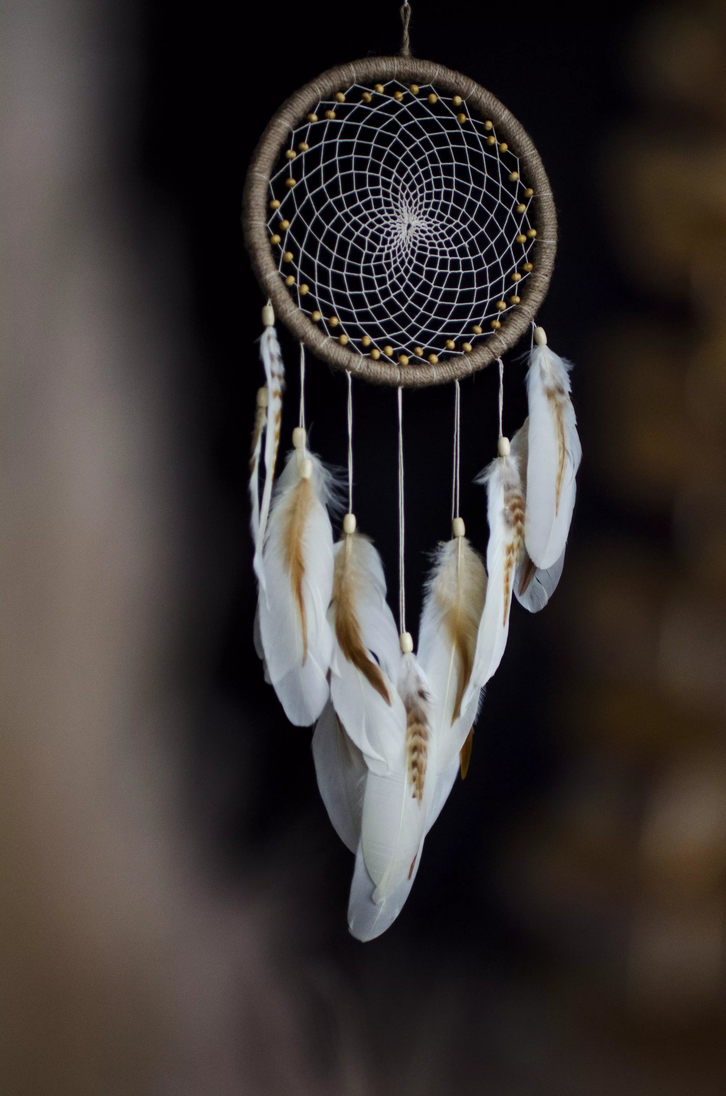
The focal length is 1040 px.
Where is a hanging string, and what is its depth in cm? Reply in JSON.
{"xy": [400, 517], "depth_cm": 55.8}
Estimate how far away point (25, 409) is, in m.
0.511
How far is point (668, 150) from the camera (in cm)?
59.3
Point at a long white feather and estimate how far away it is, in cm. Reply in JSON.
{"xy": [297, 592], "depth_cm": 51.3}
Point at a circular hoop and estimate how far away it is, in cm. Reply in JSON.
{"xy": [269, 264], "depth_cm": 50.6}
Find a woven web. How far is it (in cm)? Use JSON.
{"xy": [401, 221], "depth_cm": 52.9}
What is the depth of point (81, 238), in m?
0.513
